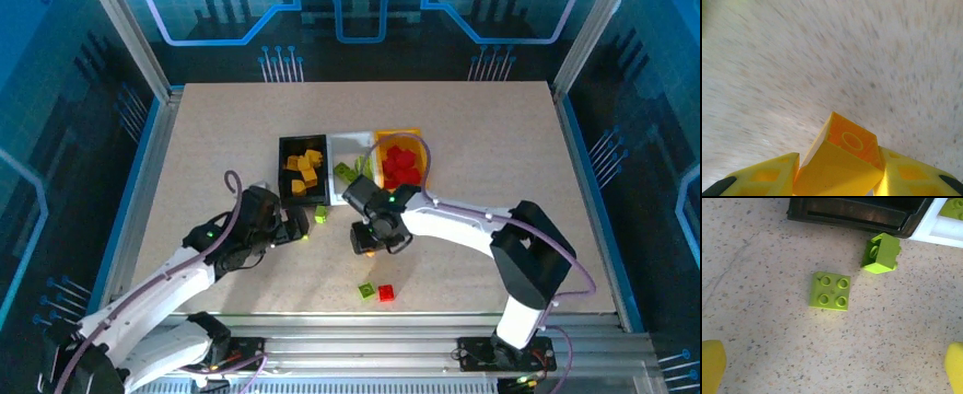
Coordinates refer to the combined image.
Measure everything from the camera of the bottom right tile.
in-plane offset from the gripper's centerline to the white bin at column 958, row 233: 12.5 centimetres right; 0.3 centimetres up
the black bin at column 848, row 216 lateral offset from jaws: 1.1 centimetres right
the tipped lime brick at column 881, row 254 distance from fingertips: 12.9 centimetres
gap fingertips the flat lime plate at column 831, row 290: 10.4 centimetres
tool tip to the white bin at column 958, row 233 along axis: 15.3 centimetres
jaw tips to the black bin at column 848, row 216 forward along the gripper's axis: 12.6 centimetres
